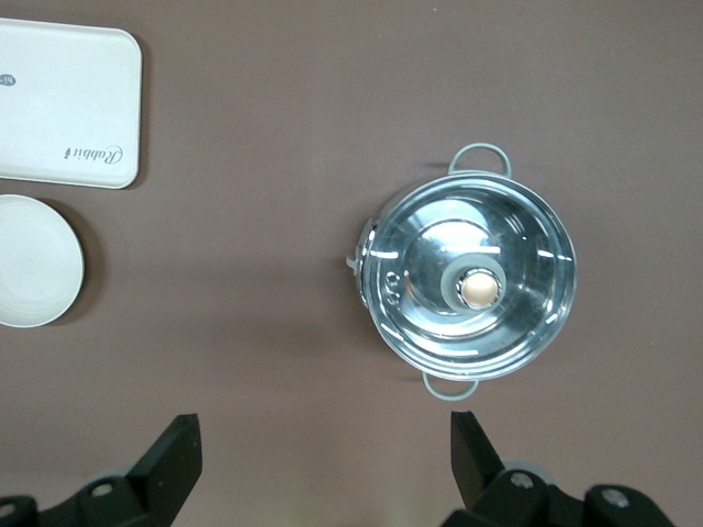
If I'm looking through this camera, how far away is the pot at [467, 280]?
I'd say 44.3 centimetres.

If I'm looking through this camera, how far away is the tray at [66, 104]?
I'd say 61.1 centimetres.

If I'm looking through this camera, how far away is the point at [336, 180]?
I'd say 61.1 centimetres.

If I'm looking through this camera, how far away is the point at [131, 372]?
I'd say 66.4 centimetres.

If I'm looking through this camera, how far away is the point at [90, 59]?
I'd say 60.1 centimetres.

If I'm looking through this camera, how far away is the point at [685, 337]?
I'd say 61.7 centimetres.

Checking: how far is the point at [84, 178] from my camera right now?
The point at [84, 178] sits about 62.4 centimetres away.

